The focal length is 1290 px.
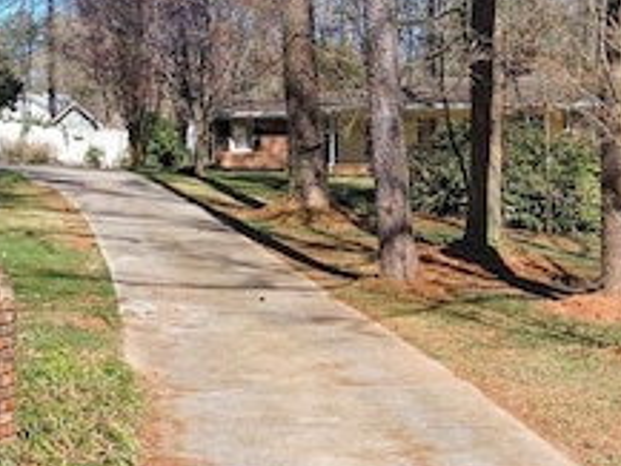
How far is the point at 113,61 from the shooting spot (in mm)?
40931

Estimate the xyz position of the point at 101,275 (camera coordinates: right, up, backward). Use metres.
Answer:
(-2.37, -0.49, -14.99)

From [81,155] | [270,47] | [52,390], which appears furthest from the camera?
[81,155]

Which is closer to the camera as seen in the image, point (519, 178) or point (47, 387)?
point (47, 387)

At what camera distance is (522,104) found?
79.4ft

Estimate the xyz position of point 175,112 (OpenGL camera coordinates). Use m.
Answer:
(-4.48, 4.06, -43.90)

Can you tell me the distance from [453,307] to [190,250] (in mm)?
5060

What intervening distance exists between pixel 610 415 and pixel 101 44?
34.3m

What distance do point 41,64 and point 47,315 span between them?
49650mm

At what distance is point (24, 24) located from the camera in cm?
4530

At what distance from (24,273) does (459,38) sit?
927 centimetres

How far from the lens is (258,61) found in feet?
136

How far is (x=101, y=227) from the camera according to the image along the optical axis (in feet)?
66.0

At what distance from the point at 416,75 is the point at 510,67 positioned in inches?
389

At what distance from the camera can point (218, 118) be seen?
146 ft

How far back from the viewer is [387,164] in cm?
1546

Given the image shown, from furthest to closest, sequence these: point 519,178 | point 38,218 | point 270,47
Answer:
point 270,47 > point 519,178 > point 38,218

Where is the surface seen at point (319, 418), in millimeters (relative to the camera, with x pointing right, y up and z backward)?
(63, -1224, -8508)

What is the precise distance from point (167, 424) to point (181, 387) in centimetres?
117

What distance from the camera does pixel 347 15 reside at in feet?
102

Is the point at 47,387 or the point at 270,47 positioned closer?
the point at 47,387

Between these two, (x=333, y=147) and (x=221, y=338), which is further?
(x=333, y=147)

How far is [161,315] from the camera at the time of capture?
1262 cm
